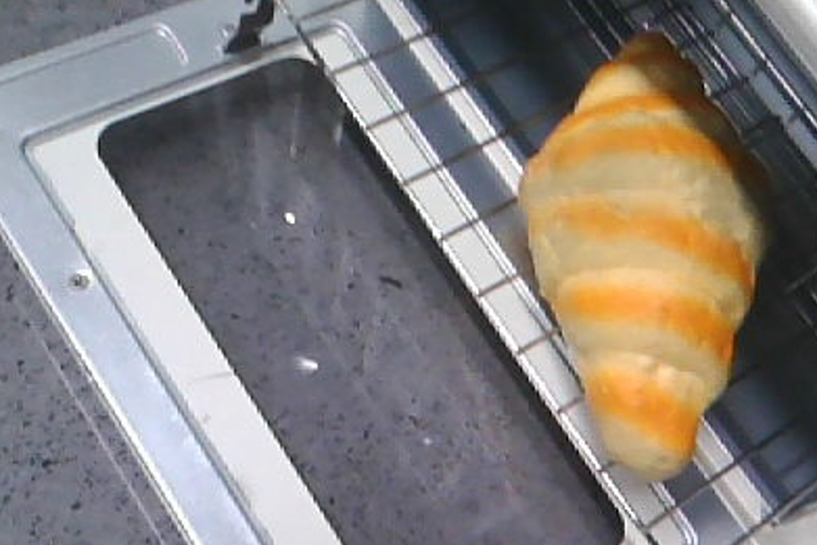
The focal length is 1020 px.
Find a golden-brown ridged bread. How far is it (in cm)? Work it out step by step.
Position in the image: (646, 232)
Edges: (588, 83), (717, 396)
Size in pixels = √((717 - 588)² + (396 - 83)²) = 339 px
True size ≈ 11.0 cm
Distance = focal length · true size / size in pixels = 1020 · 11.0 / 339 = 33.1 cm
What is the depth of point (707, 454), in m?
0.367
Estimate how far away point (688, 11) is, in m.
0.431
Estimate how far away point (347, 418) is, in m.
0.379
